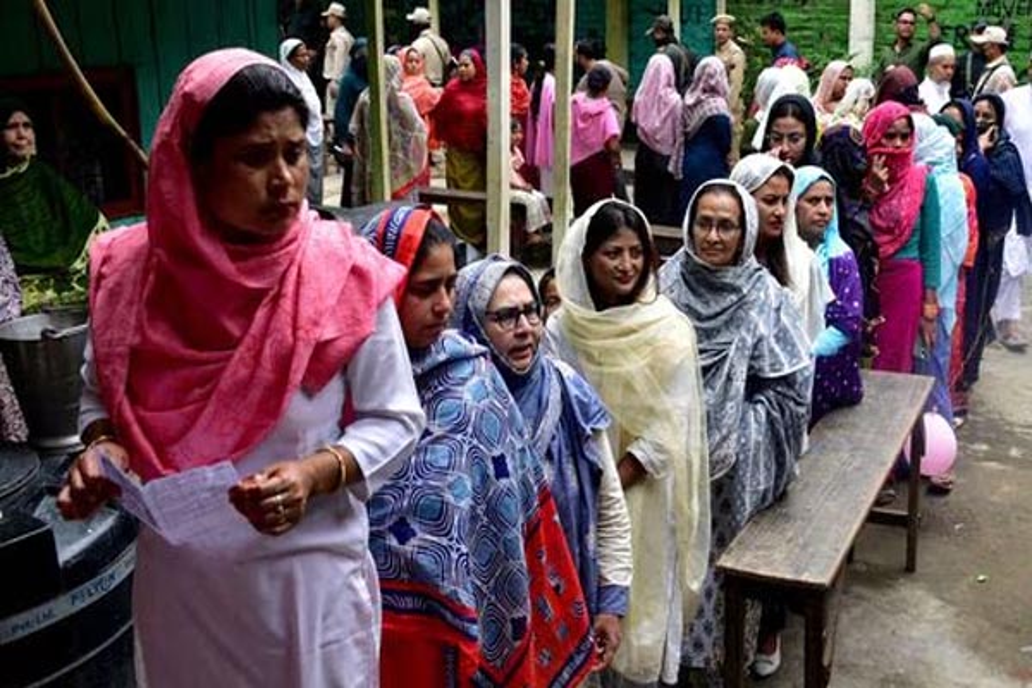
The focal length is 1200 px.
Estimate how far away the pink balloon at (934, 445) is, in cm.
555.5
